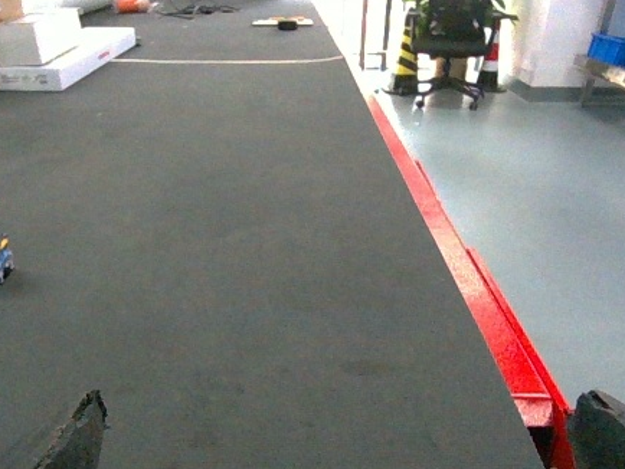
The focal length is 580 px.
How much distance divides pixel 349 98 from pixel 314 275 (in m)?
0.669

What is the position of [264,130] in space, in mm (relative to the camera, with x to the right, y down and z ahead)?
(-82, -172, 975)

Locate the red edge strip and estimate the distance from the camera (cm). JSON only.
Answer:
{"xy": [486, 322], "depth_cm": 50.0}

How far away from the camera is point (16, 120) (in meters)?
0.991

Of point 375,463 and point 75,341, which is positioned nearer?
point 375,463

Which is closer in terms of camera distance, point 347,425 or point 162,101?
point 347,425

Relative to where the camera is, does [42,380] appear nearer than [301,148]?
Yes

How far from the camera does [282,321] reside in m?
0.485

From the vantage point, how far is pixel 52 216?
65.8cm

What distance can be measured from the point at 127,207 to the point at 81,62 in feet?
2.398

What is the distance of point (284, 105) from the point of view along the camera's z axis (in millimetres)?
1103

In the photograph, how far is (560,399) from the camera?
42.1 centimetres

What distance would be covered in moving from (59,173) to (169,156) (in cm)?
15.6

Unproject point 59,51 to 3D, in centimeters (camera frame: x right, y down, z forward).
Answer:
(-54.3, -39.3, 124.0)

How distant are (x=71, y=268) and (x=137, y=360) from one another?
0.170 m

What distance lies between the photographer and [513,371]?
443 millimetres

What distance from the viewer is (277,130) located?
976mm

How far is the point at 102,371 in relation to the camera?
0.418 m
